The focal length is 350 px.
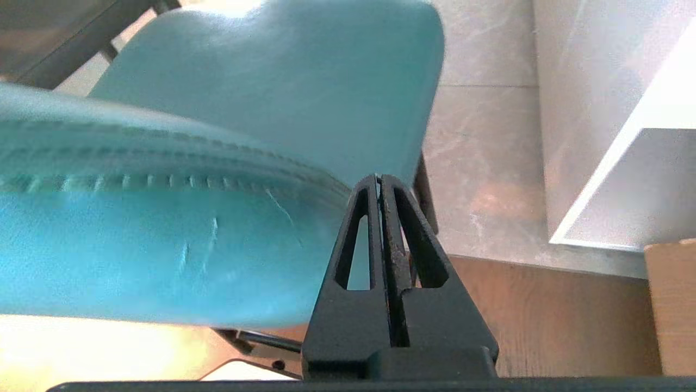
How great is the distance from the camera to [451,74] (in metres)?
1.19

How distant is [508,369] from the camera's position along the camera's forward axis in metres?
0.69

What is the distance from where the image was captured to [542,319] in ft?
2.38

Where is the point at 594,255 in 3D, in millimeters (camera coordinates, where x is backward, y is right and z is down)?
(-771, 547, 128)

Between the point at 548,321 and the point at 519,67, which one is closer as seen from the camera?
the point at 548,321

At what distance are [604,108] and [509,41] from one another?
2.850 feet

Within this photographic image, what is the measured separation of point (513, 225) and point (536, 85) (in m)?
0.51

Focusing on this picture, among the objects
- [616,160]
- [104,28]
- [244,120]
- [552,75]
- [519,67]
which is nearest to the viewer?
[244,120]

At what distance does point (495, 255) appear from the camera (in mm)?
822

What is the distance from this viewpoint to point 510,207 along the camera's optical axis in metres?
0.88

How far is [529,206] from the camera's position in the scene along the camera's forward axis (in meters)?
0.87

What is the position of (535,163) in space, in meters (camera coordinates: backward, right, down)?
(-0.933, 0.500, -0.092)

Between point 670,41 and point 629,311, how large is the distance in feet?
1.90

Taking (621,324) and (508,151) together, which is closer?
(621,324)

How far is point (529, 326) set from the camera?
724 millimetres

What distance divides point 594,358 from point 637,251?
222 millimetres

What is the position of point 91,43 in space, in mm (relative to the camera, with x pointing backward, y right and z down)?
(-629, -472, -282)

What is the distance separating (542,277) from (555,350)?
15.3cm

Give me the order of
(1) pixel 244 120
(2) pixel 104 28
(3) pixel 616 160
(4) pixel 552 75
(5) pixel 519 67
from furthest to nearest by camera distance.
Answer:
1. (5) pixel 519 67
2. (4) pixel 552 75
3. (2) pixel 104 28
4. (3) pixel 616 160
5. (1) pixel 244 120

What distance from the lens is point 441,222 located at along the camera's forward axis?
2.936 ft

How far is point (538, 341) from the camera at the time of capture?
2.315 ft

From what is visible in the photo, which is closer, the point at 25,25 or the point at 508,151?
the point at 25,25

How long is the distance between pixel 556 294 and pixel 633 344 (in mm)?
151
